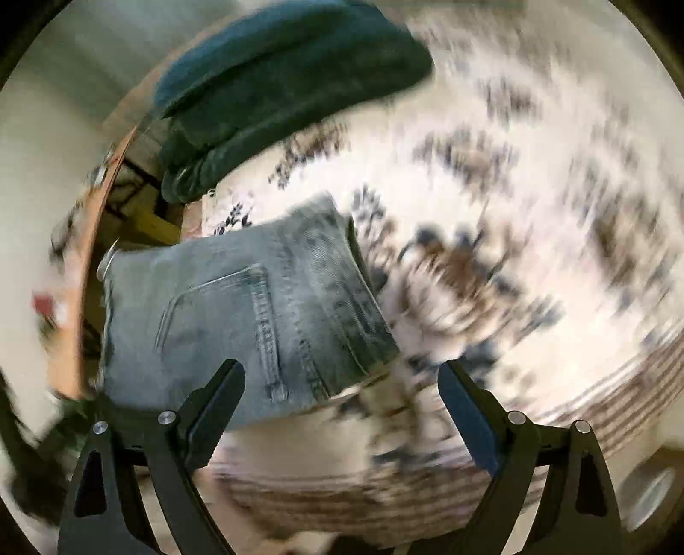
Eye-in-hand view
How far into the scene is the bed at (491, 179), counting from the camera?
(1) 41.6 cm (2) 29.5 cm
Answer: (1) 41.6 cm
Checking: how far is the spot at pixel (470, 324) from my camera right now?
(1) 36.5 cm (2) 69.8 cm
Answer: (1) 36.5 cm
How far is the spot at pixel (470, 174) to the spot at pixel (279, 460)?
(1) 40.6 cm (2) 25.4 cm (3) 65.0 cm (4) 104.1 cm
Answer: (3) 65.0 cm
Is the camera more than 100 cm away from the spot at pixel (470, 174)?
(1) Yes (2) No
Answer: (2) No
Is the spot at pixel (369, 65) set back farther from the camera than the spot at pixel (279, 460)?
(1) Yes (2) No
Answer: (1) Yes
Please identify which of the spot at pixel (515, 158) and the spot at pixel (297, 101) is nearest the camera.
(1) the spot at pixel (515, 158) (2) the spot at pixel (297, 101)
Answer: (1) the spot at pixel (515, 158)
